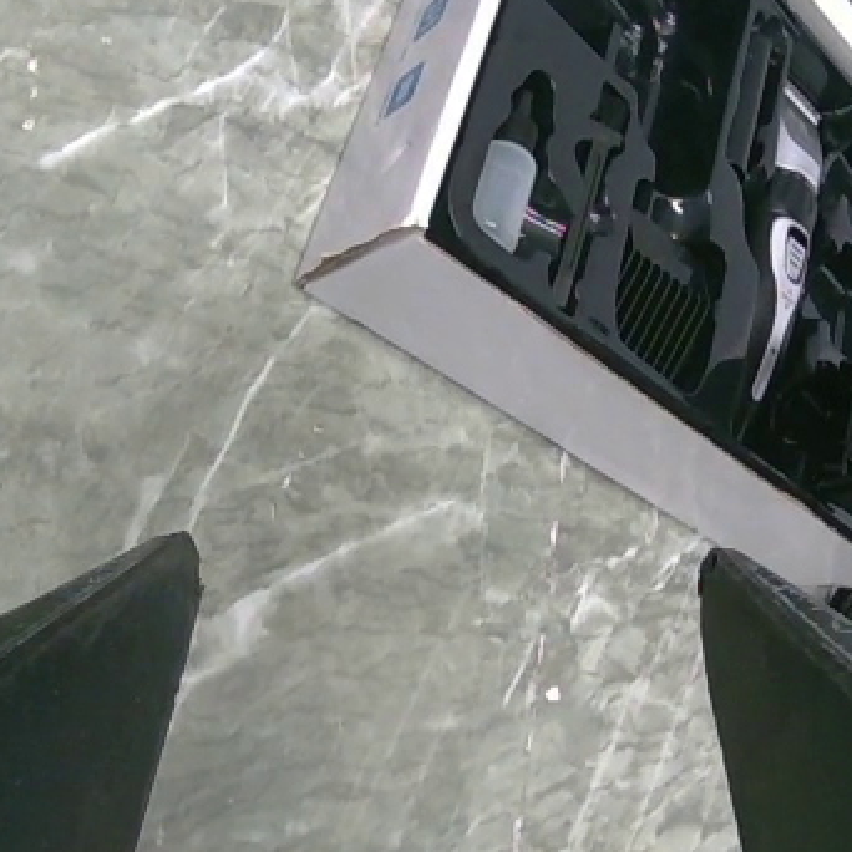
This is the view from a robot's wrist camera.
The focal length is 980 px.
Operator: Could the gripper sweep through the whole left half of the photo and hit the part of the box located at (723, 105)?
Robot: No
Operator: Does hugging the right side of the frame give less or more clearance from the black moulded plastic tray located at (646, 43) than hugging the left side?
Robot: Less
